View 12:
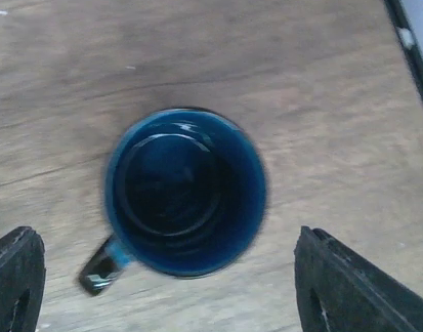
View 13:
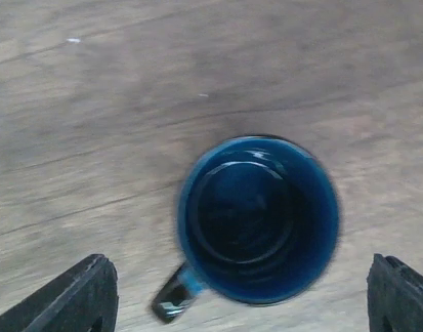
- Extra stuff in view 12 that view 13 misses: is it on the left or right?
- right
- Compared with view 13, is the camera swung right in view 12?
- yes
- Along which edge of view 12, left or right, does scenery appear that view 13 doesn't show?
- right
